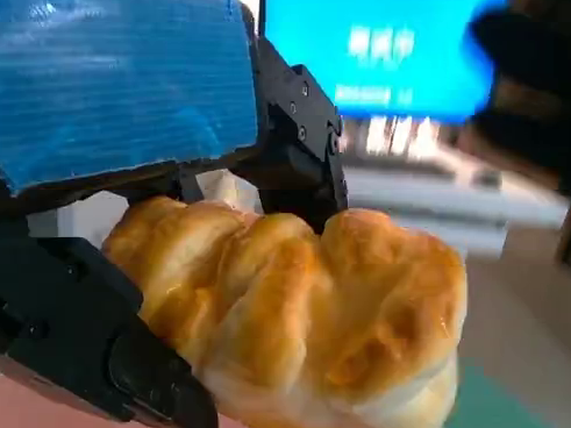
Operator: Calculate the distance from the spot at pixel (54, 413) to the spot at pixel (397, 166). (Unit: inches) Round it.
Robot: Around 40 in.
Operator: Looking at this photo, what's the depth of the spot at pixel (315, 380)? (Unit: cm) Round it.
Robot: Around 10 cm.
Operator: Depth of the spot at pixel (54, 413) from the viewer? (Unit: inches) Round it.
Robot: Around 7 in.
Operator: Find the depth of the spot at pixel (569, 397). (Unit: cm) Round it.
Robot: Around 160 cm.
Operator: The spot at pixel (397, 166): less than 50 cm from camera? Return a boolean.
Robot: False
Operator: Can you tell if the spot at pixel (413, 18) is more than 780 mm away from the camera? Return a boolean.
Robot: True
